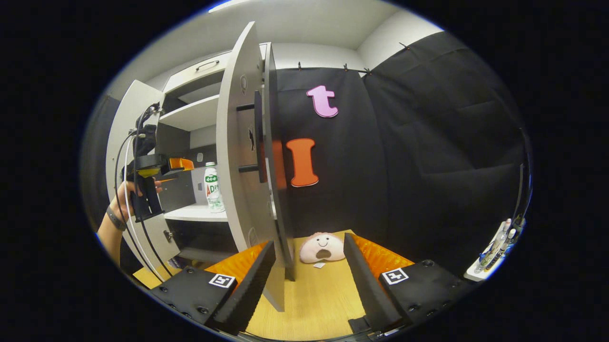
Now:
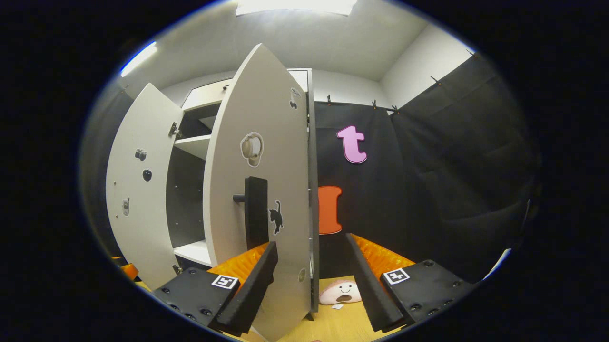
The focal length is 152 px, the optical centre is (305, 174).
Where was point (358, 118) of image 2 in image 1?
[329, 79]
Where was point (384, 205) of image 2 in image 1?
[359, 158]
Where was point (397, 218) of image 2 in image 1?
[375, 170]
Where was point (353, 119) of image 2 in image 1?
[324, 80]
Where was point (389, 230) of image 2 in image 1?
[368, 182]
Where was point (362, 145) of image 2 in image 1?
[332, 101]
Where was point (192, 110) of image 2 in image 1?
[172, 92]
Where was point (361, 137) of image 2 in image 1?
[332, 94]
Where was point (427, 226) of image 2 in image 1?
[407, 179]
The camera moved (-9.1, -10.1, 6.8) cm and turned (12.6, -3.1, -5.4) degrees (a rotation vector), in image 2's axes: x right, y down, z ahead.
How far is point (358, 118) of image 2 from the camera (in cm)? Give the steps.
Match in image 1: (329, 79)
Lens distortion: too large to triangulate
Estimated depth ~ 96.2 cm
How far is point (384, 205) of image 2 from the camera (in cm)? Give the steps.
Match in image 1: (359, 158)
Lens distortion: too large to triangulate
Estimated depth ~ 81.3 cm
